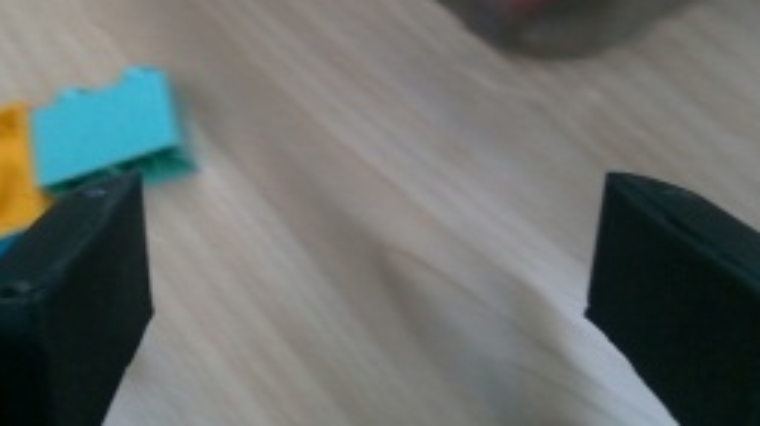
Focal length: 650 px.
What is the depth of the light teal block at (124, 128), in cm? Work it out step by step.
True size ≈ 3.2 cm
Edges: (33, 147), (179, 118)
Apparent size = √((179 - 33)² + (147 - 118)²) = 149 px
Depth = focal length · true size / apparent size = 650 · 3.2 / 149 = 14.0 cm
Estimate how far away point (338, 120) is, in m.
0.147
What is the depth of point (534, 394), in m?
0.119
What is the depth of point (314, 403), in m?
0.124
